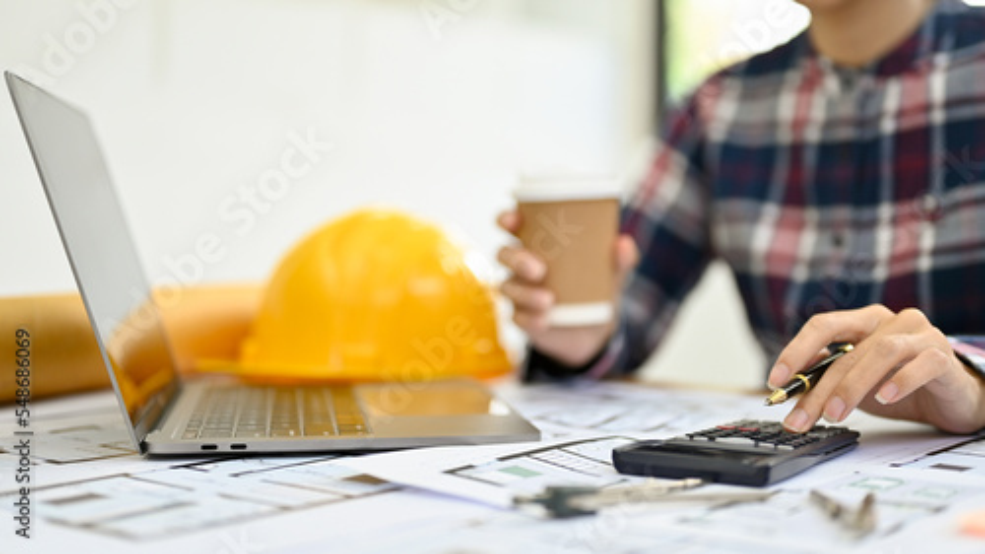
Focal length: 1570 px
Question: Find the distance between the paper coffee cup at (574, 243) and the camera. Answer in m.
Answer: 1.29

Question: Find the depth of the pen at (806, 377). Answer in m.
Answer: 1.05

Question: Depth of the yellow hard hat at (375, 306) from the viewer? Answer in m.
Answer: 1.38

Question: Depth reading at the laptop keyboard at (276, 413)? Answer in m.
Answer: 1.17

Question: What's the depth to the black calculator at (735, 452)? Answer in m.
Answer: 0.99

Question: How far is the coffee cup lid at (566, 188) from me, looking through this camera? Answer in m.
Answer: 1.26

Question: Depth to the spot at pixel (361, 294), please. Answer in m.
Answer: 1.38

